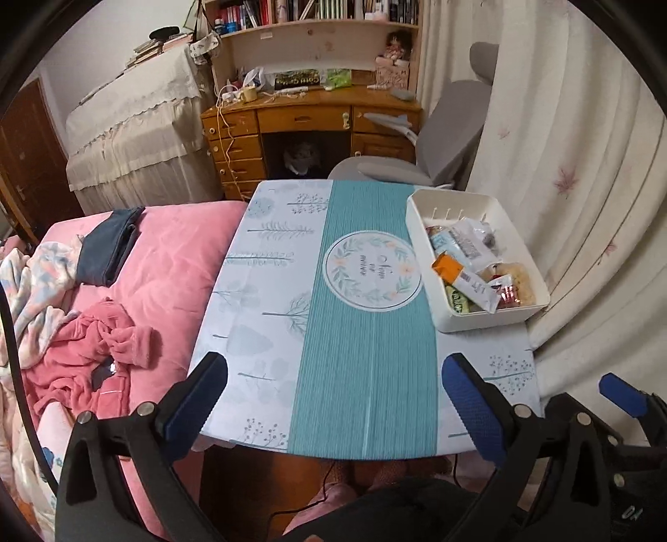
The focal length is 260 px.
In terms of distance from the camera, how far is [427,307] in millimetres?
465

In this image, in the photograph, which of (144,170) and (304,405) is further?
(144,170)

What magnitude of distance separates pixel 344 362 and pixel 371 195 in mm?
454

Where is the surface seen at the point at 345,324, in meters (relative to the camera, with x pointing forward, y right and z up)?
(0.450, 0.024, -0.073)

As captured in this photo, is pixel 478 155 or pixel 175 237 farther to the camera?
pixel 175 237

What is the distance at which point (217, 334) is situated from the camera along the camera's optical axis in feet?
1.443

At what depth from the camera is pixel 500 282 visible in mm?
399

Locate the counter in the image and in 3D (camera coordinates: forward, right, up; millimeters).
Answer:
[367,375], at (396, 57, -151)

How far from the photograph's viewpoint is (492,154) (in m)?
0.534

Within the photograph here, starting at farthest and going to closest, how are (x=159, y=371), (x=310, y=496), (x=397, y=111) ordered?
(x=397, y=111)
(x=310, y=496)
(x=159, y=371)

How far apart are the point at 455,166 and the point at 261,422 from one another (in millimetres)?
950

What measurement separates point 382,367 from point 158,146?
1.652m

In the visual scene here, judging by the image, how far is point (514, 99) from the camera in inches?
14.36

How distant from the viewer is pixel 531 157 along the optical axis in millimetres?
386

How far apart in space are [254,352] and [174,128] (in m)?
1.396

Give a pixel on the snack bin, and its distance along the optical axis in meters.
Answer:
[480, 321], 0.388 meters

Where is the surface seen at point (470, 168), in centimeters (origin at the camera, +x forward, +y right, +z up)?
(74.0, 48.4, 40.0)

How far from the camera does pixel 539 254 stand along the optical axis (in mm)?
432

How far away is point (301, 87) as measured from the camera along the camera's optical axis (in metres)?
1.131
